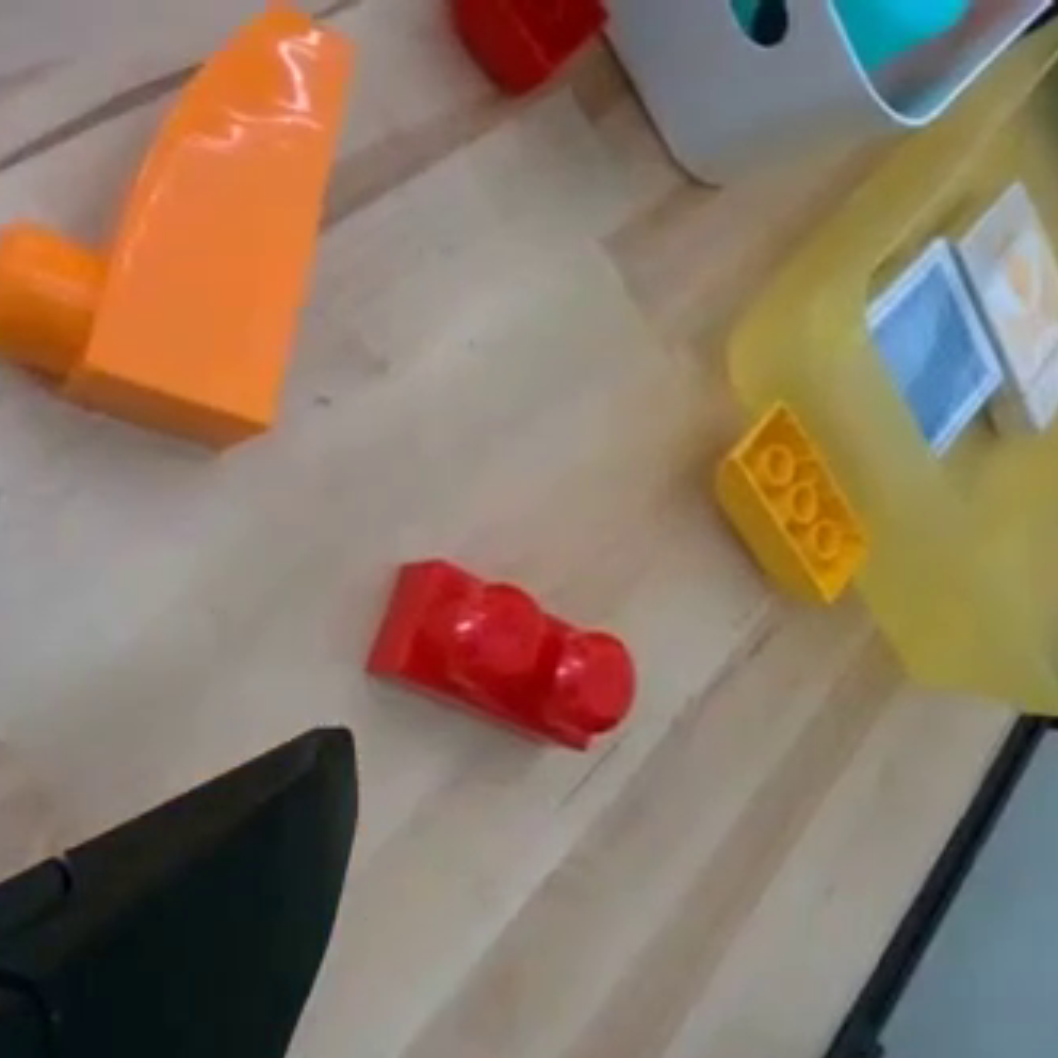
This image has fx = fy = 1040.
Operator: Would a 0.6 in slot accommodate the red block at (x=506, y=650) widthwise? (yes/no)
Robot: no
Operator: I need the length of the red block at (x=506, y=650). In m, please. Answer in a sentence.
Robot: Measured end to end, the red block at (x=506, y=650) is approximately 0.068 m.
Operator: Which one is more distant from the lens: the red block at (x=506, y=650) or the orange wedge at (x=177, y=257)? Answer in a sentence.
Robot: Depth comparison of the red block at (x=506, y=650) and the orange wedge at (x=177, y=257): the farther is the red block.
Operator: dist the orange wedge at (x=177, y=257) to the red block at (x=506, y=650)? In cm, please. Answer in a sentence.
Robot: The orange wedge at (x=177, y=257) and the red block at (x=506, y=650) are 11.2 cm apart.
